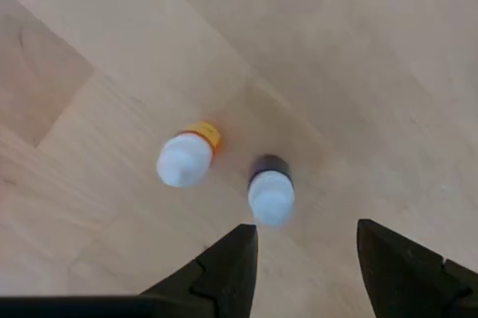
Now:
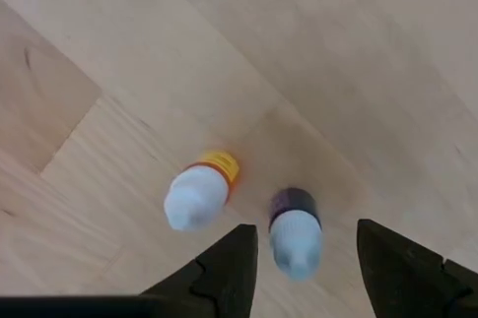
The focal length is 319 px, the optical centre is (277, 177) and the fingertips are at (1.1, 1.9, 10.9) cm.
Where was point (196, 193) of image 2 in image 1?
[185, 155]
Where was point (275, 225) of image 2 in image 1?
[253, 184]
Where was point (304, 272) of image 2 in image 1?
[276, 223]
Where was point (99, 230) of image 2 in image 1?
[95, 196]
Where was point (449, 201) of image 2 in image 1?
[405, 164]
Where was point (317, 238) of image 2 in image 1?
[289, 195]
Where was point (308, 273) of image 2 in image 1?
[280, 224]
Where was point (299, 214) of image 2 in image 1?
[275, 174]
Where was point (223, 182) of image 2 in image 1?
[207, 147]
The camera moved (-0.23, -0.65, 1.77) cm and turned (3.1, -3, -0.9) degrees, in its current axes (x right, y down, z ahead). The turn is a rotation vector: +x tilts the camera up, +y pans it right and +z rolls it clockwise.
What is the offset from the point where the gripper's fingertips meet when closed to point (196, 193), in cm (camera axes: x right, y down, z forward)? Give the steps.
Same point in image 1: (185, 155)
Lens distortion: small
Without the rotation = (185, 155) rotated by (-3.1, 3, 0.9) degrees = (203, 171)
Parallax in y = 171 − 193 = -22 px
Pixels from centre = 171 − 177 = -6 px
Depth = (focal length × move down − pixels from centre × move ahead) / parallax = (319 × (-0.65) − (-6) × 1.77) / (-22) = (-207.35 − (-10.62)) / (-22) = -196.73 / (-22) = 8.9 cm
Right of the camera = (x − centre x) × depth / focal length = (196 − 277) × 8.9 / 319 = -2.3 cm
Down from the camera = (y − centre y) × depth / focal length = (193 − 177) × 8.9 / 319 = 0.4 cm
Offset = (right, down, depth) − fingertips = (-2.3, 0.4, 8.9) − (1.1, 1.9, 10.9) = (-3.4, -1.5, -2.0) cm
Between the fingers? no
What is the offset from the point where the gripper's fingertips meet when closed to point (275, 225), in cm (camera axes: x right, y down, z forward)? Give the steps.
Same point in image 1: (253, 184)
Lens distortion: small
Without the rotation = (253, 184) rotated by (-3.1, 3, 0.9) degrees = (269, 201)
Parallax in y = 201 − 225 = -24 px
Pixels from centre = 201 − 177 = 24 px
Depth = (focal length × move down − pixels from centre × move ahead) / parallax = (319 × (-0.65) − 24 × 1.77) / (-24) = (-207.35 − 42.48) / (-24) = -249.83 / (-24) = 10.4 cm
Right of the camera = (x − centre x) × depth / focal length = (275 − 277) × 10.4 / 319 = -0.1 cm
Down from the camera = (y − centre y) × depth / focal length = (225 − 177) × 10.4 / 319 = 1.6 cm
Offset = (right, down, depth) − fingertips = (-0.1, 1.6, 10.4) − (1.1, 1.9, 10.9) = (-1.2, -0.3, -0.5) cm
Between the fingers? yes
